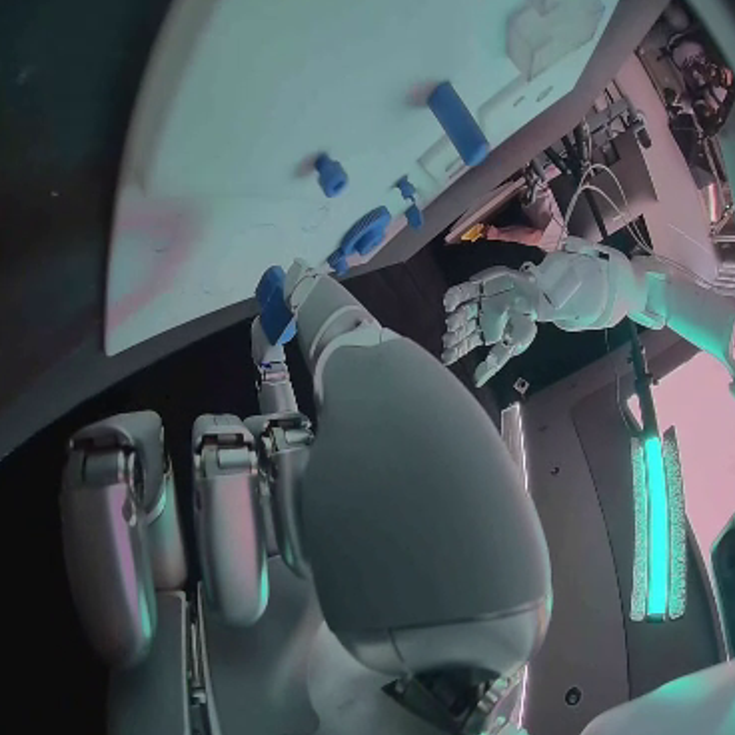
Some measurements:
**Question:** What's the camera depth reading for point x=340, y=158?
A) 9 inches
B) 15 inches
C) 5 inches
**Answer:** C) 5 inches

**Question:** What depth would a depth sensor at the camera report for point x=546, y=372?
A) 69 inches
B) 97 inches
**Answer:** B) 97 inches

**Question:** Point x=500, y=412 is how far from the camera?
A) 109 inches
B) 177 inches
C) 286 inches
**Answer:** A) 109 inches

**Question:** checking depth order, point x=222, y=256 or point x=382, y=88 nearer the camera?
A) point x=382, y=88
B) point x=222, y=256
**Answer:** A) point x=382, y=88

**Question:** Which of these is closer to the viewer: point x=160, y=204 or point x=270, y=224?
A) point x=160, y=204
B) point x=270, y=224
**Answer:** A) point x=160, y=204

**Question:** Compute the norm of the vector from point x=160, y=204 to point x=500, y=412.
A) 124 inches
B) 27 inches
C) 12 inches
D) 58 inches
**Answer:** A) 124 inches

